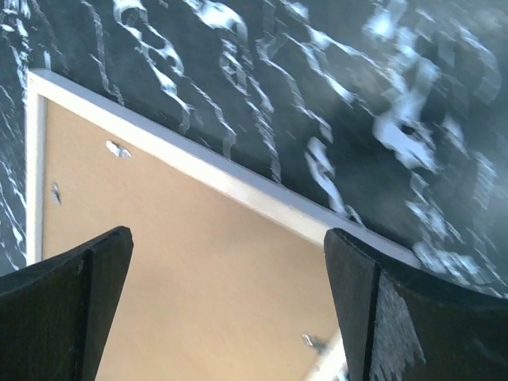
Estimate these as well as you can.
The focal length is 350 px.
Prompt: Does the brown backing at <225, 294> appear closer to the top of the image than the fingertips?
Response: No.

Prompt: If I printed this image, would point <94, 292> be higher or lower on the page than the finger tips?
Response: Point <94, 292> is lower in the image.

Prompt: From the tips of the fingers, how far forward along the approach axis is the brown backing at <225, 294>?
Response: The forward distance from the fingertips along the gripper's axis to the brown backing at <225, 294> is 40 millimeters.

